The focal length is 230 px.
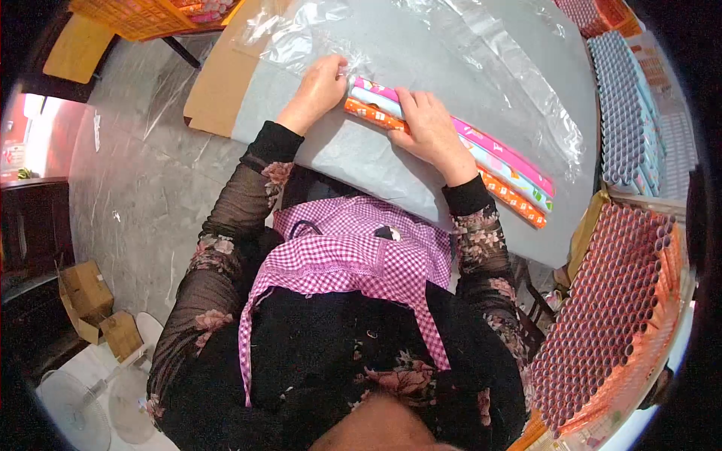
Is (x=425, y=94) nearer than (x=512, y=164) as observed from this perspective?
Yes

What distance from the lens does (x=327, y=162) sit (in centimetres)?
37.1

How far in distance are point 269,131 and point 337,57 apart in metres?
0.149

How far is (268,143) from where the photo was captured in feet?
0.970

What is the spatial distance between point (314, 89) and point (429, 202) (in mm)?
258

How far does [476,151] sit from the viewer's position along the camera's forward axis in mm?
338

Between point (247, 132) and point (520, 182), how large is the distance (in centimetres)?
50.7

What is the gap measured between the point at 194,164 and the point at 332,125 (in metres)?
0.786

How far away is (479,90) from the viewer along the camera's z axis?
34.4 centimetres

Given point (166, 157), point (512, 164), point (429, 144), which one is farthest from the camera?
point (166, 157)

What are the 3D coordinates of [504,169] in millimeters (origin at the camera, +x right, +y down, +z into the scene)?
(277, -97, 345)

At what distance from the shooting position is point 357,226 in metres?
0.372

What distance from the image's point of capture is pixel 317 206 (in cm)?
41.5

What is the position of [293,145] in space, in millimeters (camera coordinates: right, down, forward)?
(-84, -115, 320)

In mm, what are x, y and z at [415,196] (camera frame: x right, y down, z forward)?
(110, -47, 383)

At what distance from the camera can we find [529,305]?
2.915 ft

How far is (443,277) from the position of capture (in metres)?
0.423

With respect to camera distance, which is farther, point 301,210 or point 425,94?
point 301,210

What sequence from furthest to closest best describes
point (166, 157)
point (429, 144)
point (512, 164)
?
1. point (166, 157)
2. point (512, 164)
3. point (429, 144)

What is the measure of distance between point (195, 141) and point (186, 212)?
1.048ft

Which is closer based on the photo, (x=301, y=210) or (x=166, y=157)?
(x=301, y=210)

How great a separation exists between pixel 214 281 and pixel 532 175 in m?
0.543

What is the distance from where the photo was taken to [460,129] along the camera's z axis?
33.2 cm
